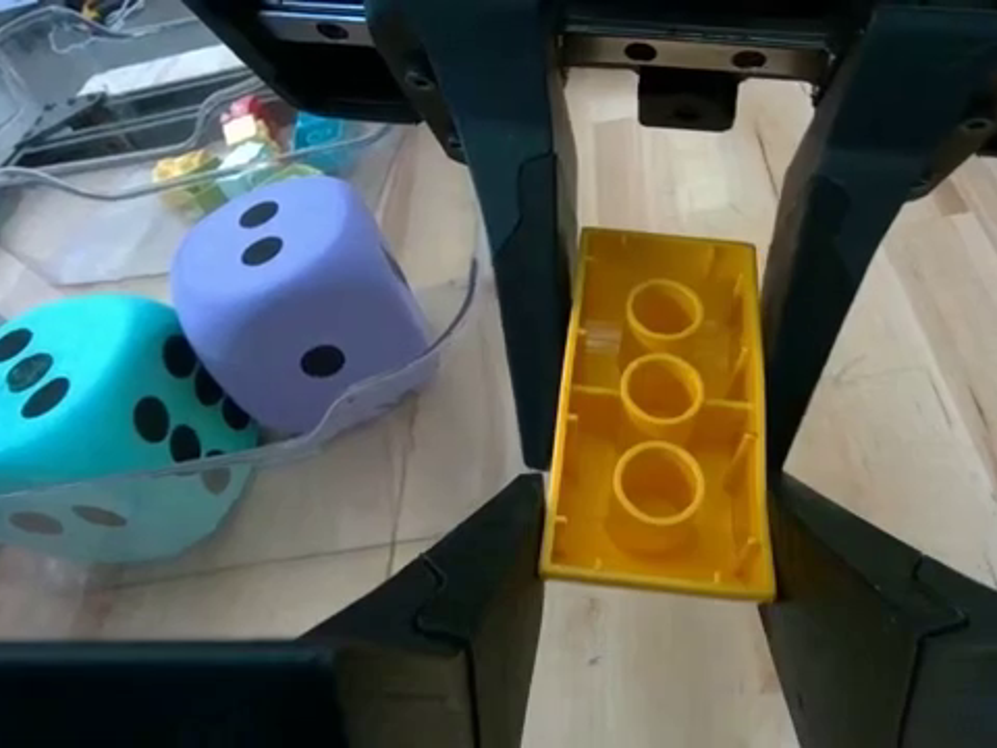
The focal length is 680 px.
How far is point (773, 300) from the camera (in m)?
0.113
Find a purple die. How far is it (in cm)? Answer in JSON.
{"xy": [298, 310], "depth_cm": 25.2}
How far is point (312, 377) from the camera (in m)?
0.273
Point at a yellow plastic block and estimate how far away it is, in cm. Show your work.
Position in the image: (657, 478)
Endpoints: (561, 401), (764, 423)
Size in the image = √((764 − 561)² + (423 − 401)²) = 204 px
Actual size ≈ 3.1 cm
Distance = focal length × actual size ÷ size in the image = 680 × 3.1 ÷ 204 = 10.3 cm
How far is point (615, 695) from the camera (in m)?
0.215
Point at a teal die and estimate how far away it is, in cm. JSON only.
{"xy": [79, 404], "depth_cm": 22.5}
